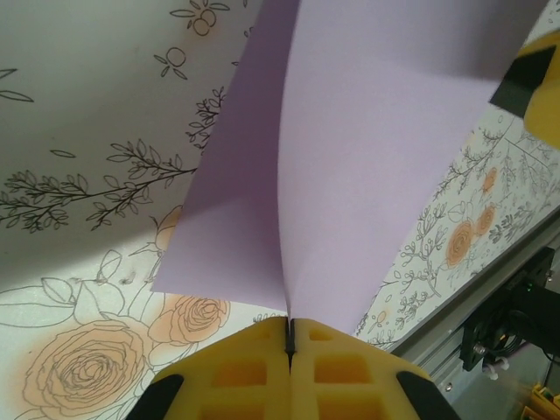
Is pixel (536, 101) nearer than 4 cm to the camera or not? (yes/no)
no
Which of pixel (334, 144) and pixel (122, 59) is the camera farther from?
pixel (334, 144)
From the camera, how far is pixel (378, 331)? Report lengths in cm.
around 23.4 cm
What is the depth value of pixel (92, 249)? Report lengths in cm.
around 10.7 cm
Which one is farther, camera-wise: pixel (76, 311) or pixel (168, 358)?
pixel (168, 358)
